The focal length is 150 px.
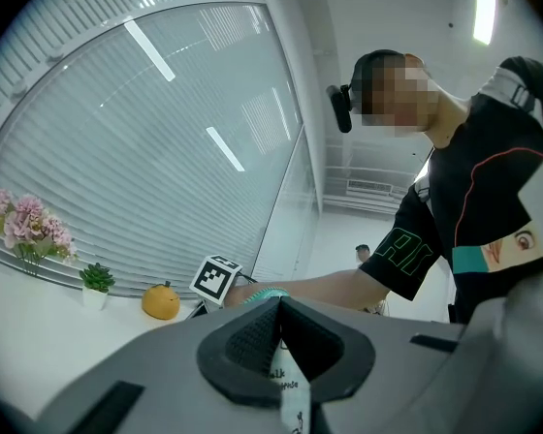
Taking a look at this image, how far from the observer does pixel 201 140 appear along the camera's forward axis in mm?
453

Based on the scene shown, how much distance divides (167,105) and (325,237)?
329.1cm

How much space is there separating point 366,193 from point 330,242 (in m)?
1.324

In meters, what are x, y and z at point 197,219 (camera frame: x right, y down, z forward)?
(-0.264, 0.007, 0.493)

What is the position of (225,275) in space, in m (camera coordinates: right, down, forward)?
(-0.081, 0.101, 0.238)

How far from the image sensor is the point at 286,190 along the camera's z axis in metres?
1.192

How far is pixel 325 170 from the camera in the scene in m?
2.989

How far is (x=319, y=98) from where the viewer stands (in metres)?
1.809

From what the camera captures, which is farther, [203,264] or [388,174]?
[388,174]

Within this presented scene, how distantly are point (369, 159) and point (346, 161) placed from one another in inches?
18.55

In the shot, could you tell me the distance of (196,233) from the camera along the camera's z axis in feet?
1.625

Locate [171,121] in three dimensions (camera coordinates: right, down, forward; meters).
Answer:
(-0.295, -0.281, 0.343)

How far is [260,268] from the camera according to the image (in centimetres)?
95.1

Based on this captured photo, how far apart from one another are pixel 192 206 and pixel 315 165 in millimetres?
1924

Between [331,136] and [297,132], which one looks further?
[331,136]

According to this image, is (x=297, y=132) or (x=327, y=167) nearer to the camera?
(x=297, y=132)

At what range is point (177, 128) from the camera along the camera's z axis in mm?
368

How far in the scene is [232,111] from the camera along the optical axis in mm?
544

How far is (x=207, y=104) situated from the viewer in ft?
1.428

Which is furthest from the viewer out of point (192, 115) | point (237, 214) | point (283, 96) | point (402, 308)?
point (402, 308)

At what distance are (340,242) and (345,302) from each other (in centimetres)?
314.4

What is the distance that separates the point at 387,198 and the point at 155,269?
3.575 meters

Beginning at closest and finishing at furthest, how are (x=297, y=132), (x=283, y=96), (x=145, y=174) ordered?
(x=145, y=174) < (x=283, y=96) < (x=297, y=132)
